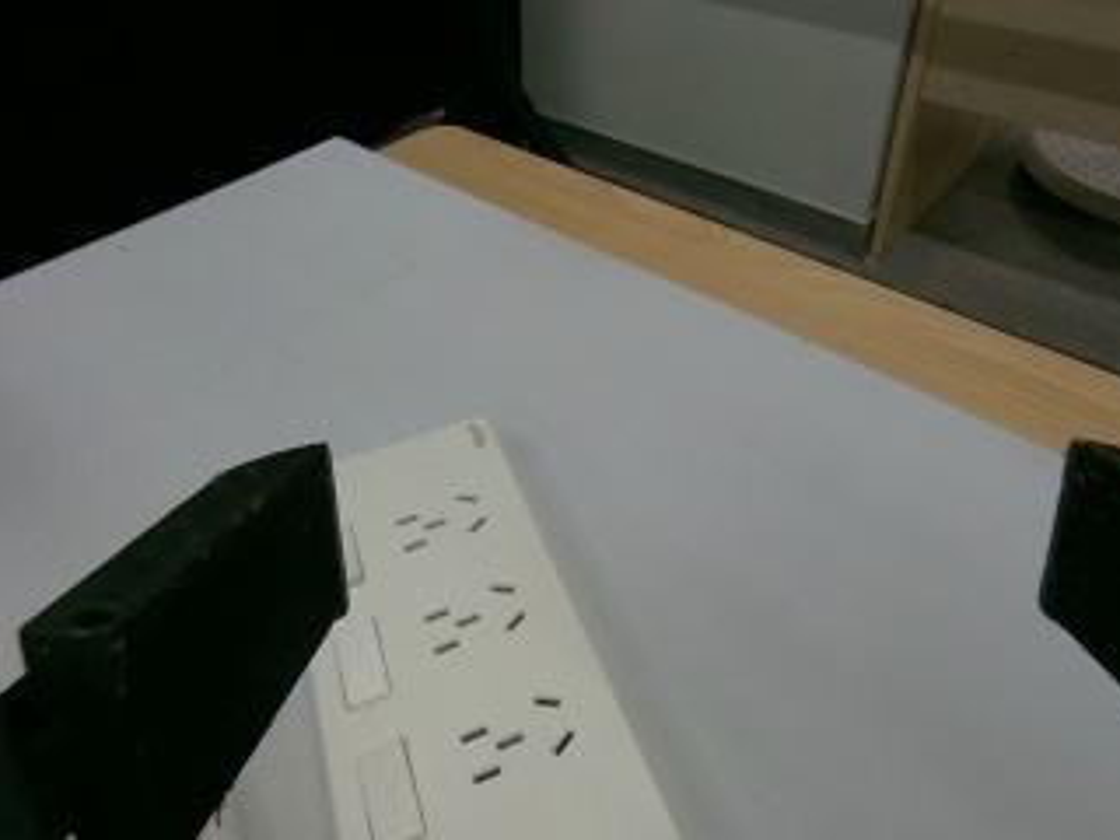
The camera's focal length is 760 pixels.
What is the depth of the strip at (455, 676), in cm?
22.6
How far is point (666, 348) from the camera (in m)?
0.387
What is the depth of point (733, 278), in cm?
46.3
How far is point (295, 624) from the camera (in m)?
0.081
